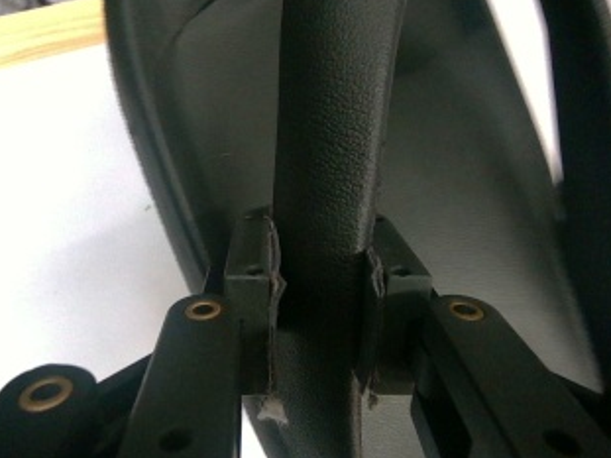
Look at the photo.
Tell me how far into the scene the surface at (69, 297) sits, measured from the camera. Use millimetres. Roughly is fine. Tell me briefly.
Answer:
I'd estimate 286 millimeters.
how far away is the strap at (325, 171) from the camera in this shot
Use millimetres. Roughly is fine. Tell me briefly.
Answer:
Estimated at 87 millimeters.
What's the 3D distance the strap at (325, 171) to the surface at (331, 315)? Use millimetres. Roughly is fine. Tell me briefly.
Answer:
Close to 30 millimeters.
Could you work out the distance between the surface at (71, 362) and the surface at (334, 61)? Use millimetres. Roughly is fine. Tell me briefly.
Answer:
~285 millimeters
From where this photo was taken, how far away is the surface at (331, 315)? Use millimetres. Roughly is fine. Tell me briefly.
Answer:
Looks like 92 millimeters.
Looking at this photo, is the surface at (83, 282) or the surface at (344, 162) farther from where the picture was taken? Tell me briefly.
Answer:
Farther: the surface at (83, 282)
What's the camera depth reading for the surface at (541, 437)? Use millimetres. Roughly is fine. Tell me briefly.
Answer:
Estimated at 52 millimeters.
